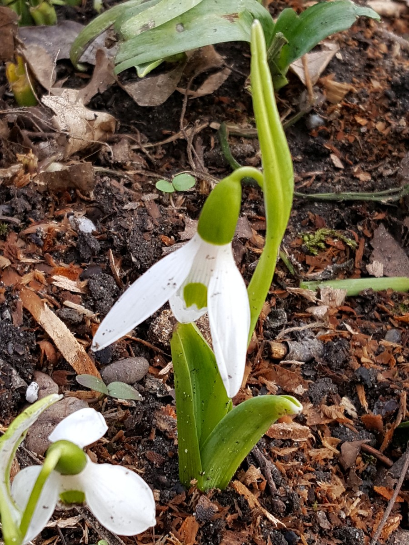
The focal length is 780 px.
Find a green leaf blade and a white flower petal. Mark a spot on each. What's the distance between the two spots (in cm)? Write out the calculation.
Green leaf blade: at (185, 413), depth ≈ 15.5 cm
White flower petal: at (229, 319), depth ≈ 13.1 cm
Offset in the image plane ≈ 2.2 cm
Depth offset = 15.5 - 13.1 = 2.4 cm
Distance = sqrt(offset in the image plane^2 + depth offset^2) = sqrt(2.2^2 + 2.4^2) = 3.3 cm
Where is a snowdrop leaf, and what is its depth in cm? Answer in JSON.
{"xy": [195, 397], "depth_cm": 16.3}
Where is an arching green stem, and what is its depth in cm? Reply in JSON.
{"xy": [271, 171], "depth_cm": 13.0}
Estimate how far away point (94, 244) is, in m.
0.213
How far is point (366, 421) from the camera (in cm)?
19.8
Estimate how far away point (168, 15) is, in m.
0.228
